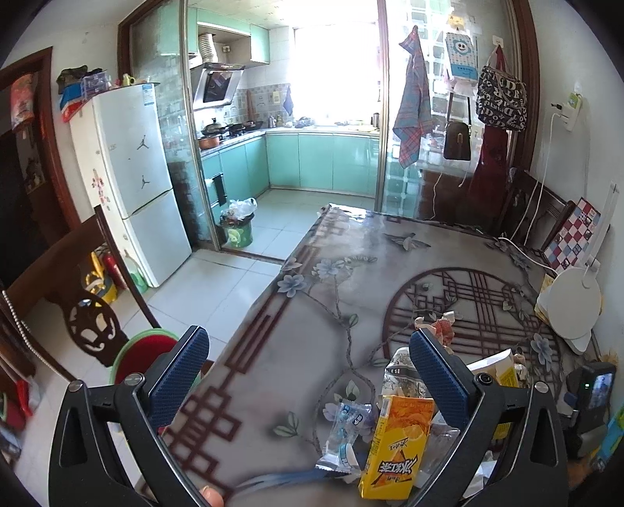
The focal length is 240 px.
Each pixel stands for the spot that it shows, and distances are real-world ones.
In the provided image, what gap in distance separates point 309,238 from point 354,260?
5.70 inches

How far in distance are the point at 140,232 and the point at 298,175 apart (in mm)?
1993

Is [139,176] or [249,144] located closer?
[139,176]

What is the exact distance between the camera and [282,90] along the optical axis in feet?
8.874

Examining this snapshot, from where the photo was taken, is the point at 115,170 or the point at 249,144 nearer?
the point at 115,170

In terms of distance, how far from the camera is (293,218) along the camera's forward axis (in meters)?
2.341

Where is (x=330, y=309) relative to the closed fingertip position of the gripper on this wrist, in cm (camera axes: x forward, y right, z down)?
(30.7, 4.3, 6.5)

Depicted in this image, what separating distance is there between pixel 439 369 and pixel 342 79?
3.284 meters

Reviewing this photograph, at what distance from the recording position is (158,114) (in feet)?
4.483

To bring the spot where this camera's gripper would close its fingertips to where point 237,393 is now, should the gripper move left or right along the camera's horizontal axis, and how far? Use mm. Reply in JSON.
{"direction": "left", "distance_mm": 104}

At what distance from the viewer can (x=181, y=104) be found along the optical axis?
1.274 metres

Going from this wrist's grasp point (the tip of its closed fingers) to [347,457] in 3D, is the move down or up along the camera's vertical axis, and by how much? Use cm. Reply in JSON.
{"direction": "down", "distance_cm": 19.0}

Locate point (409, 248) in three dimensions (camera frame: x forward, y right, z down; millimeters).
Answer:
(586, 265, -20)

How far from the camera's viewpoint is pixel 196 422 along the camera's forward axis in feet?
0.848

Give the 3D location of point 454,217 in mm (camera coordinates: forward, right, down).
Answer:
(1083, 775, -206)

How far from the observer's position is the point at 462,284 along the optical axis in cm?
46.7

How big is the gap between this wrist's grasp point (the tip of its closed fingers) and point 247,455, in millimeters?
260

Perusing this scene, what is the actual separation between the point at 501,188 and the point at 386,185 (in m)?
0.626

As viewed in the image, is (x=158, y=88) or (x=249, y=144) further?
(x=249, y=144)

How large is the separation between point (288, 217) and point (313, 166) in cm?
78.7

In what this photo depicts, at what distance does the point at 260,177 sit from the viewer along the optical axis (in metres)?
2.782

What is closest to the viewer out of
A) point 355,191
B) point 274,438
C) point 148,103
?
point 274,438

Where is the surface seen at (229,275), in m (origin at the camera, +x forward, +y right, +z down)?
(1.682, -0.574, 0.139)

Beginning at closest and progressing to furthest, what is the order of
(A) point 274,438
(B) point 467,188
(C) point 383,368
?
(A) point 274,438, (C) point 383,368, (B) point 467,188

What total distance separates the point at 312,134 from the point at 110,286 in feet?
8.296

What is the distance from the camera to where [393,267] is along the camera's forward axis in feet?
1.730

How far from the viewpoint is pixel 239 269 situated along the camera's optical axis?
68.15 inches
